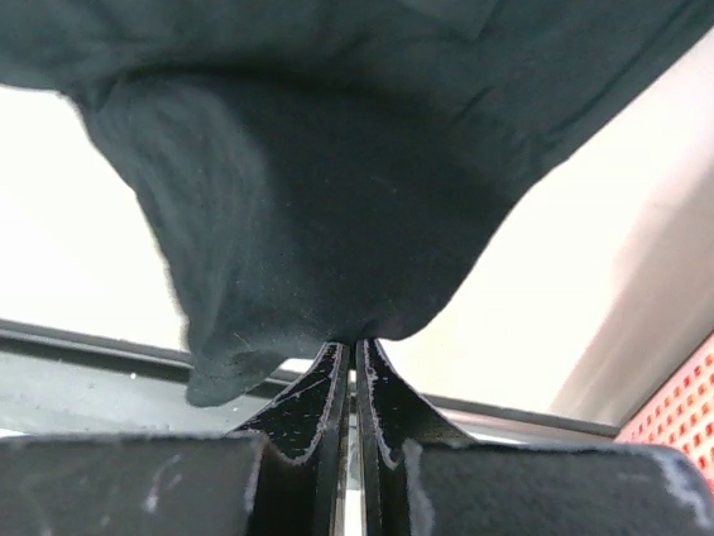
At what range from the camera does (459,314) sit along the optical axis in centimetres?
30.5

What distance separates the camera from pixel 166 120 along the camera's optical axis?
0.222 m

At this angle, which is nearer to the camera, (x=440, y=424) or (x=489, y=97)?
(x=440, y=424)

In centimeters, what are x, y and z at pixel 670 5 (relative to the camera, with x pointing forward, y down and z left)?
(18.6, -10.1, -12.0)

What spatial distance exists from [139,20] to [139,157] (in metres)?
0.060

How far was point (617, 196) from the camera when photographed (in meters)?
0.241

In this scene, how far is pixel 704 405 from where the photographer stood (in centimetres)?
26.2

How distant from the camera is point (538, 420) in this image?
14.35 inches

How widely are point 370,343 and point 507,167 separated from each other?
14.0 cm

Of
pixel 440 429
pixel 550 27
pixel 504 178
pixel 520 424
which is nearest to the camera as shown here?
pixel 440 429

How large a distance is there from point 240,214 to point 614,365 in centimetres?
25.8

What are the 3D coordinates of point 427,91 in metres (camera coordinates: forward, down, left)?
(0.217, -0.077, -0.031)

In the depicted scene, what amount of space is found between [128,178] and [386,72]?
14.4 cm

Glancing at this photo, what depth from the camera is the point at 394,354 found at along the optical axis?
0.336m

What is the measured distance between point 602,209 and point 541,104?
69 mm

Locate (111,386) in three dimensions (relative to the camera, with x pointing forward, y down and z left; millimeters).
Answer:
(394, 94, 195)

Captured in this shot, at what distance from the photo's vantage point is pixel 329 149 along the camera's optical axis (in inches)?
8.23

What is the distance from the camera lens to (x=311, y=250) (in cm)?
19.6

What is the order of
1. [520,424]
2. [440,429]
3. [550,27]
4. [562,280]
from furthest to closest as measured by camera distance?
1. [520,424]
2. [562,280]
3. [550,27]
4. [440,429]

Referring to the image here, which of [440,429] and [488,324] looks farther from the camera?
[488,324]

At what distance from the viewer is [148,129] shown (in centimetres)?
22.8

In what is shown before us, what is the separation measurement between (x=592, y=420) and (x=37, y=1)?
1.349 ft
